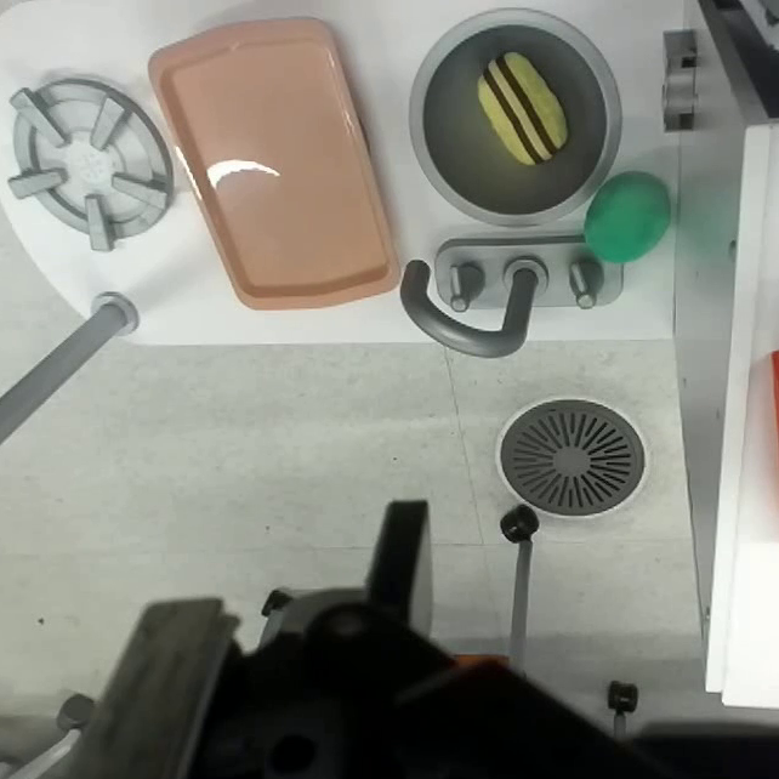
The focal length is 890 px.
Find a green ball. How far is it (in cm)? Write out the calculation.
Location: (632, 204)
Edge pixels: (606, 261), (649, 175)
Span in pixels = sqrt((649 - 606)**2 + (261 - 175)**2) = 96 px
Physical span ~ 7.1 cm
Distance from the camera = focal length * physical span / span in pixels = 890 * 7.1 / 96 = 65.8 cm
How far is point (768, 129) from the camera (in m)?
0.306
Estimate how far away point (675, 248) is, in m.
0.713
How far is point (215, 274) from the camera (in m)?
0.795
